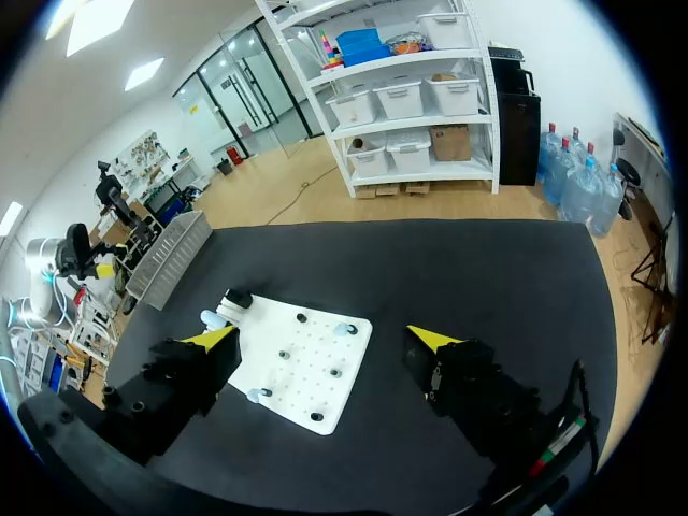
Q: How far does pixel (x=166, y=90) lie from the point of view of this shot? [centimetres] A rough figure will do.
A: ~317 cm
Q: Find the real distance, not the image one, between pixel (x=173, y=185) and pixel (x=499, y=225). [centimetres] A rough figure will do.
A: ~466 cm
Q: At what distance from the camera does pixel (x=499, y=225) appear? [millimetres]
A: ~298 mm
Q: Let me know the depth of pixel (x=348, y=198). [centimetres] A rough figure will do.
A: ~187 cm
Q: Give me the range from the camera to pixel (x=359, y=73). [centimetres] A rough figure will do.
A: ~139 cm
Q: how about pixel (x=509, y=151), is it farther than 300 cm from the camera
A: nope
